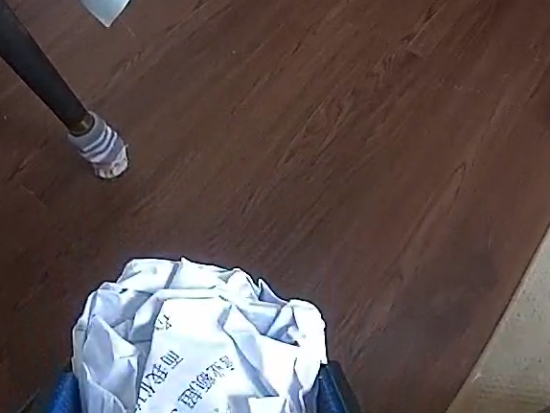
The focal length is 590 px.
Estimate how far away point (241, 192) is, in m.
0.704
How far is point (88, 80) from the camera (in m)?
0.841
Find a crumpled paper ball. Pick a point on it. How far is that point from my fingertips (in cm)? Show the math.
Where the fingertips would meet: pixel (198, 385), depth ≈ 12.9 cm
Crumpled paper ball: pixel (199, 377), depth ≈ 10.7 cm
Ahead = object depth - fingertip depth = 10.7 - 12.9 = -2.2 cm
Right of the fingertips ≈ 0.0 cm
Down from the fingertips ≈ -0.8 cm
Straight-line distance = √(ahead² + right² + down²) = √((-2.2)² + 0.0² + (-0.8)²) = 2.3 cm
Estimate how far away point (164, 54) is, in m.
0.844
